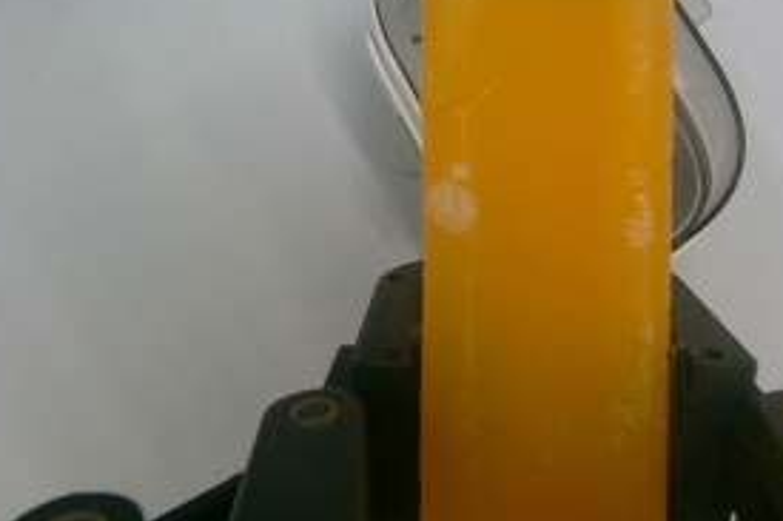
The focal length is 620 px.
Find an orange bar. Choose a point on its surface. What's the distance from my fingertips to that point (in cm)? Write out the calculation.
Where the fingertips would meet: pixel (520, 311), depth: about 11.2 cm
Orange bar: pixel (545, 27), depth: about 7.3 cm
Forward = object depth - fingertip depth = 7.3 - 11.2 = -3.9 cm
Right of the fingertips: about 0.0 cm
Down from the fingertips: about -3.6 cm
Straight-line distance = sqrt(forward^2 + right^2 + down^2) = sqrt((-3.9)^2 + 0.0^2 + (-3.6)^2) = 5.3 cm
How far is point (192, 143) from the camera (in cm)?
22.4
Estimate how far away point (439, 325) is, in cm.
7.6
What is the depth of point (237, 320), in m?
0.214
